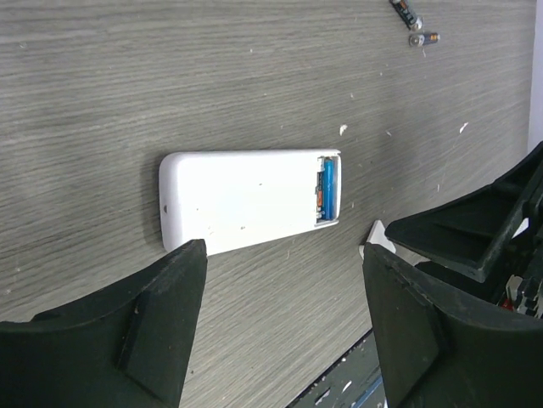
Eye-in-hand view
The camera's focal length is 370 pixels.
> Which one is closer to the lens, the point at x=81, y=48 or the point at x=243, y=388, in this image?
the point at x=81, y=48
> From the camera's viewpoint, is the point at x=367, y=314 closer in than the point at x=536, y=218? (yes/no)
no
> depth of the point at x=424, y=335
8.2 centimeters
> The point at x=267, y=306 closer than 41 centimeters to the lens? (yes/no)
yes
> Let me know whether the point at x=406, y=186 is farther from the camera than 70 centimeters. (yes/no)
no
